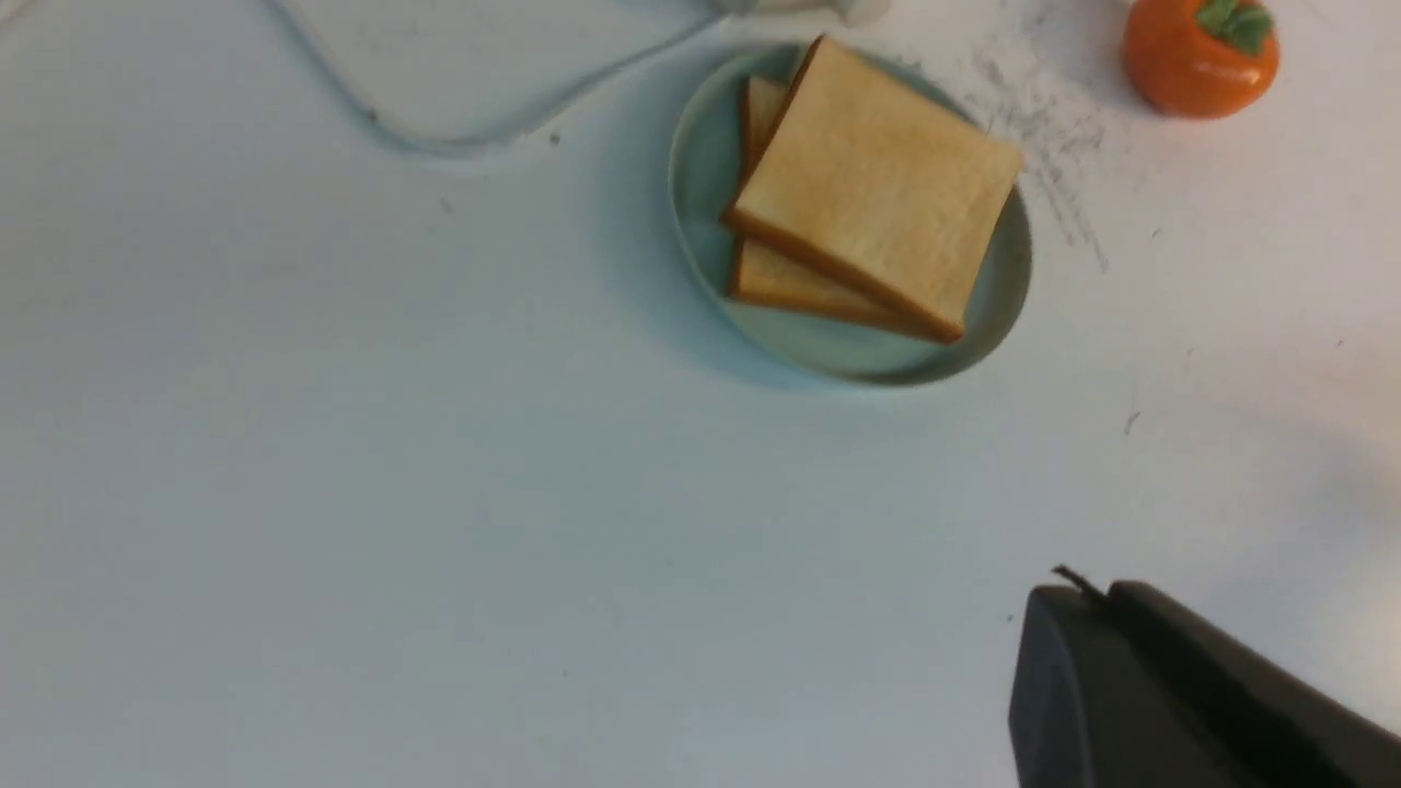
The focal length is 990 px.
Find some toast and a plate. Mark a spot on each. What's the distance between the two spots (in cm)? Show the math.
Toast: pixel (878, 184), depth ≈ 44.6 cm
Plate: pixel (844, 351), depth ≈ 44.9 cm
Offset in the image plane ≈ 7.7 cm
Depth offset = 44.9 − 44.6 = 0.3 cm
Straight-line distance = √(offset in the image plane² + depth offset²) = √(7.7² + 0.3²) = 7.7 cm
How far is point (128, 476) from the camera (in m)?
0.343
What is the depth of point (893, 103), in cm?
46.3
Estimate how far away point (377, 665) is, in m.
0.349
